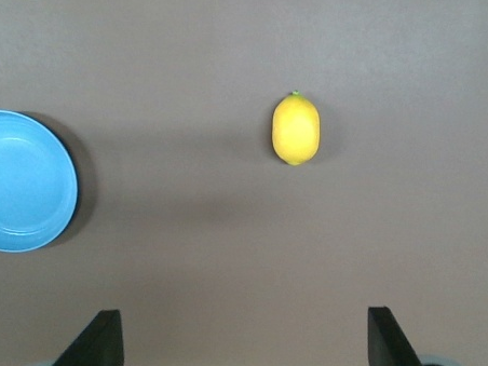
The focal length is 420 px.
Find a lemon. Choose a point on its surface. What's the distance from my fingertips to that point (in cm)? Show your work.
Where the fingertips would meet: pixel (246, 313), depth ≈ 16.4 cm
Lemon: pixel (295, 129), depth ≈ 50.3 cm
Forward = object depth - fingertip depth = 50.3 - 16.4 = 33.9 cm
Right of the fingertips ≈ 3.7 cm
Down from the fingertips ≈ -9.9 cm
Total distance = sqrt(forward^2 + right^2 + down^2) = sqrt(33.9^2 + 3.7^2 + (-9.9)^2) = 35.5 cm
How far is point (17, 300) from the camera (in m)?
0.620
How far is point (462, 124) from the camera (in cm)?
55.2
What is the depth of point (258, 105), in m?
0.558
